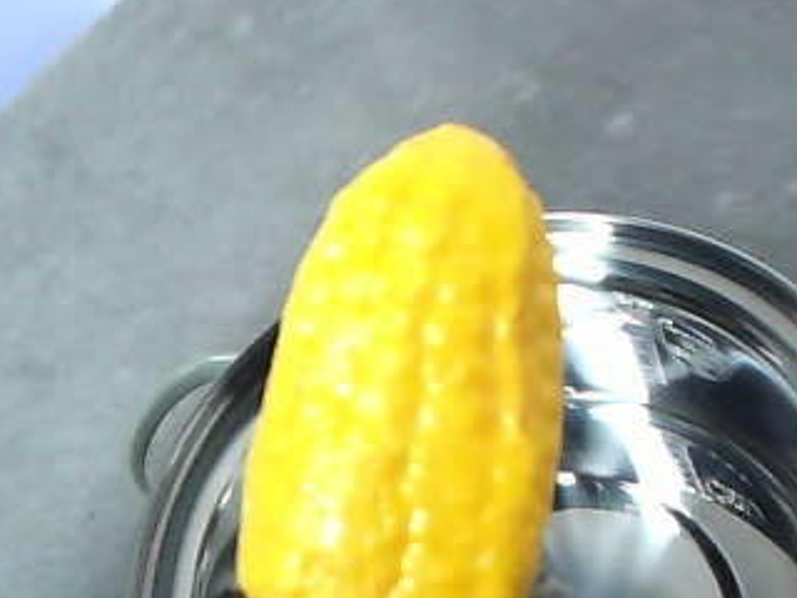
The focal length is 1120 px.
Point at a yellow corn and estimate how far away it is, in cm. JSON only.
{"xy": [409, 427], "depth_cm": 11.5}
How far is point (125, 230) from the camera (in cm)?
67.8
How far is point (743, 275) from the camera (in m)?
0.33
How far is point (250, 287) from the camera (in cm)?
61.3
